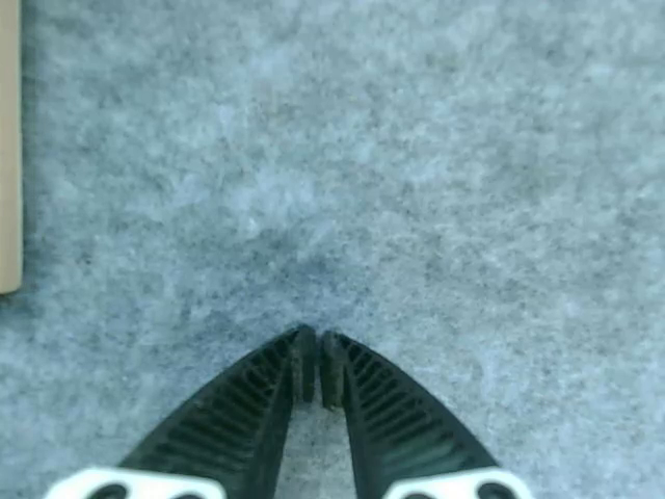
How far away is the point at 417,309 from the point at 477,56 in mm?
61

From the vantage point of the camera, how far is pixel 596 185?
0.370 feet

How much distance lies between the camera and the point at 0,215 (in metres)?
0.10

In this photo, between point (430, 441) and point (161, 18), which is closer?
point (430, 441)

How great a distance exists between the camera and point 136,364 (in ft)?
0.38

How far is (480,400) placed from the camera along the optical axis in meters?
0.12

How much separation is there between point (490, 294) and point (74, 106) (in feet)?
0.36

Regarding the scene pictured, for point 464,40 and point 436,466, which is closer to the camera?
point 436,466

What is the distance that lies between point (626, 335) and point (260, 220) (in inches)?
3.74

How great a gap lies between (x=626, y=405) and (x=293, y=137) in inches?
4.22

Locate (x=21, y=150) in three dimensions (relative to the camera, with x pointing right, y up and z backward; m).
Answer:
(-0.075, 0.023, -0.110)

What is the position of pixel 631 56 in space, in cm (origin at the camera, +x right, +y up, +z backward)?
(6.7, 4.5, -10.9)

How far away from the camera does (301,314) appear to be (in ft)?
0.38

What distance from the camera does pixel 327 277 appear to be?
115 millimetres

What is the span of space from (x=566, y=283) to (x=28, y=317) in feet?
0.44

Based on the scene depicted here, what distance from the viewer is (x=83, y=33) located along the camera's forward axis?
108mm

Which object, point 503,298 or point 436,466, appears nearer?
point 436,466

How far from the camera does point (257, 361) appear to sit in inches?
3.96

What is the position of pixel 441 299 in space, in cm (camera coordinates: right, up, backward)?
(2.4, -1.2, -11.6)

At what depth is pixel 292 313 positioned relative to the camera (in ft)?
0.38

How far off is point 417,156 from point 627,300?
0.207ft
